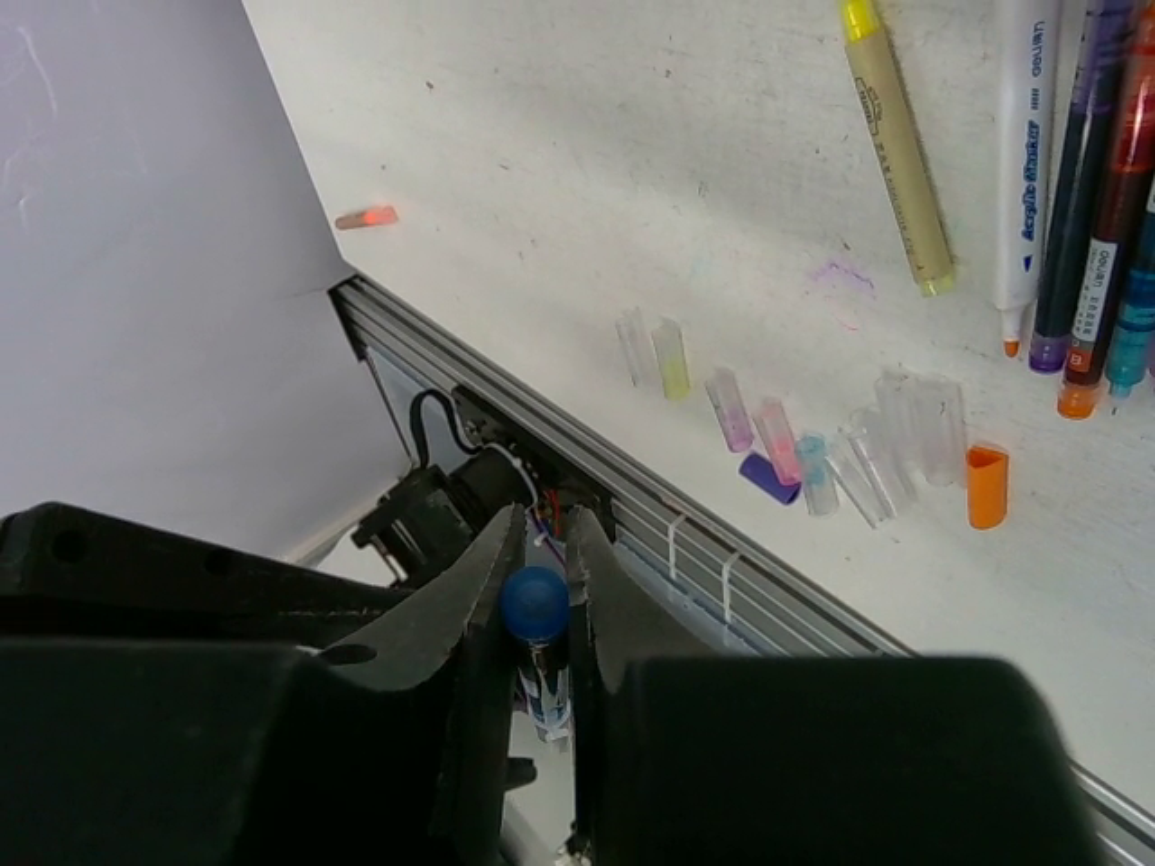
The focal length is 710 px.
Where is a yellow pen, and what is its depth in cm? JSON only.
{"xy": [868, 44], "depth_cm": 19.9}
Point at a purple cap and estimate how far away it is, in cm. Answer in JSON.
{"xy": [755, 468], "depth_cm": 35.4}
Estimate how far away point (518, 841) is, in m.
2.12
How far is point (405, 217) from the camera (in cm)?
52.4
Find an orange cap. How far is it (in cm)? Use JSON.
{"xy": [988, 464], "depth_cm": 24.8}
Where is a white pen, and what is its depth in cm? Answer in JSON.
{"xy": [1020, 235], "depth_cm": 19.5}
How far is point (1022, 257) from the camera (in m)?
0.20
